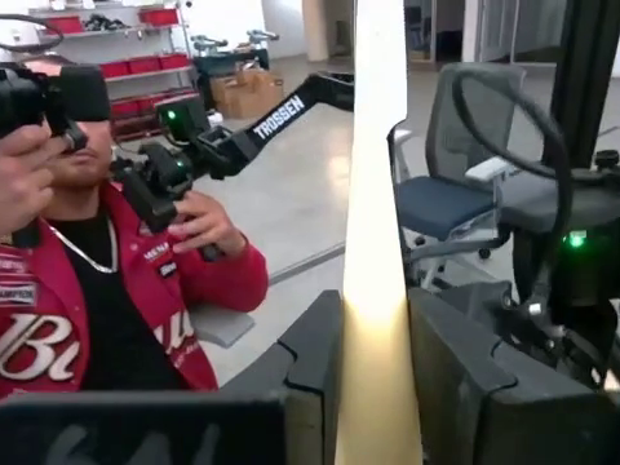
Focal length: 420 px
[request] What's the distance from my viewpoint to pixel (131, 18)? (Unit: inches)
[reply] About 215.5 inches.
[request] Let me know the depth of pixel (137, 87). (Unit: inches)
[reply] Around 220.0 inches.
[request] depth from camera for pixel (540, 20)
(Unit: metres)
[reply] About 4.775 metres.
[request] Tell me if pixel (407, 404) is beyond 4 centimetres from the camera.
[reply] Yes
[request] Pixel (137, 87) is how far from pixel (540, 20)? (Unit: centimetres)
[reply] That's roughly 508.1 centimetres.
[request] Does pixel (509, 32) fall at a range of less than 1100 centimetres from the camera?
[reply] Yes
